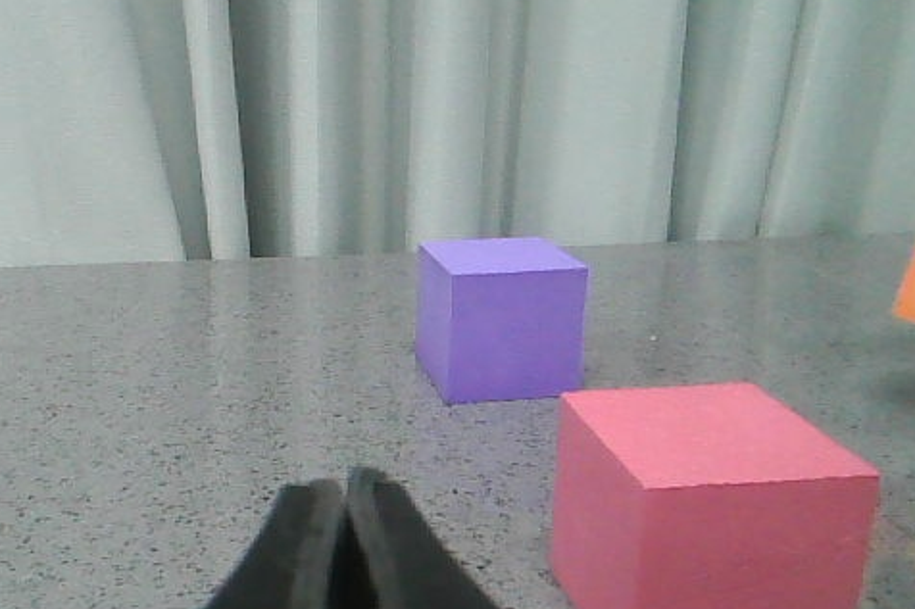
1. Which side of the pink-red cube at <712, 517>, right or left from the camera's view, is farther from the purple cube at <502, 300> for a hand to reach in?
right
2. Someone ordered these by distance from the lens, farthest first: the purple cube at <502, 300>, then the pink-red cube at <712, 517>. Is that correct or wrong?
correct
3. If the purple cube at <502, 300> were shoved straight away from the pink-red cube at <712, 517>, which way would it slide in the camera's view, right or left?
left
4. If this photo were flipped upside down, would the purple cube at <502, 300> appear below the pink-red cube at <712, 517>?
yes
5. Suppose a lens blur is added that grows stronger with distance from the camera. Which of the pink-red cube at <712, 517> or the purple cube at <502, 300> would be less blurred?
the pink-red cube
